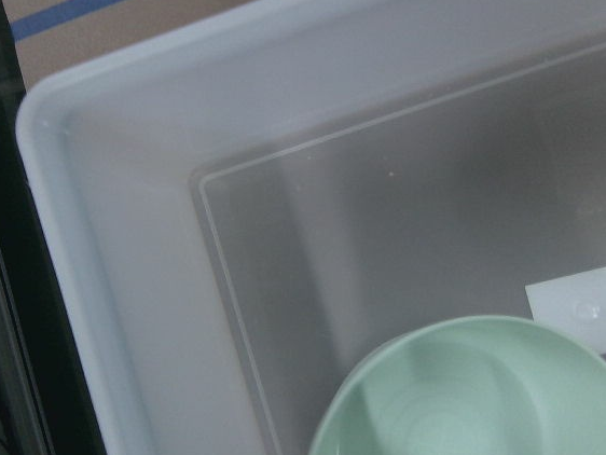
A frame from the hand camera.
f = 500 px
Work out how far the spot at column 402, row 421 is from the camera's viewpoint. -> 19.9 centimetres
Work out how far the spot at column 324, row 31 is from the camera's viewpoint. -> 14.7 centimetres
Work out how far the spot at column 140, row 363 is from the camera's viewpoint. -> 15.4 centimetres
Work out how far the spot at column 482, row 169 is from the camera's viewpoint. -> 21.9 centimetres
